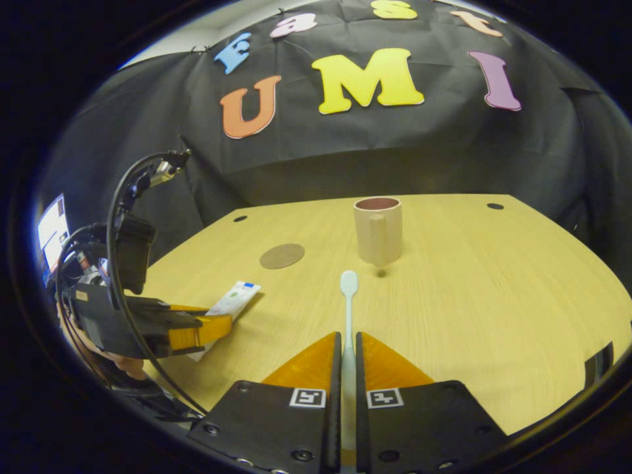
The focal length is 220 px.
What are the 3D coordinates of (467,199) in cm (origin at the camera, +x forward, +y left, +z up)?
(51.3, -45.6, 13.6)

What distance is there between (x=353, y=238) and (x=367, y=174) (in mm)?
332

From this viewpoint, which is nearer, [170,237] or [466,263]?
[466,263]

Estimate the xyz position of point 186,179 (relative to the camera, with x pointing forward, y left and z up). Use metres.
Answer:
(0.808, 0.613, 0.300)

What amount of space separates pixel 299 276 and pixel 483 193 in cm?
66.1

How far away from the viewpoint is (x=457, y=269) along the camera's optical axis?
0.26m

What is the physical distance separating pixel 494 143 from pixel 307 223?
66.5 centimetres

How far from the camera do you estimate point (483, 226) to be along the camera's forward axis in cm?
35.8

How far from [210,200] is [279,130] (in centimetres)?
47.9

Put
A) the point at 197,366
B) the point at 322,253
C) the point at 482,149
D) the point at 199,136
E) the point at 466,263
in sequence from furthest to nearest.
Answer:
1. the point at 199,136
2. the point at 482,149
3. the point at 322,253
4. the point at 466,263
5. the point at 197,366

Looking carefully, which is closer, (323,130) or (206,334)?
(206,334)

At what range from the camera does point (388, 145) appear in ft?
1.87

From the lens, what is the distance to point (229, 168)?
2.573 ft

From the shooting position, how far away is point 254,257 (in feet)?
1.44

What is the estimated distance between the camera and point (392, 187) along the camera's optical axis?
25.15 inches

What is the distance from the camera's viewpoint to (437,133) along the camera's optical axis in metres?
0.49

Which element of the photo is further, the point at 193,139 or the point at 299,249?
the point at 193,139

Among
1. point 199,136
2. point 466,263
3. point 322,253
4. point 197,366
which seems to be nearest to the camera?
point 197,366

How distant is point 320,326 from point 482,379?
200mm

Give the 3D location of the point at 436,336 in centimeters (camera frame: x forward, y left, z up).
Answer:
(17.6, -12.7, -12.3)

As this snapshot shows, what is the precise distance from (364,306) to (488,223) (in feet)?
1.23

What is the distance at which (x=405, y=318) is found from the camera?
214 millimetres

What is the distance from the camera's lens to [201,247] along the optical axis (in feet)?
1.84
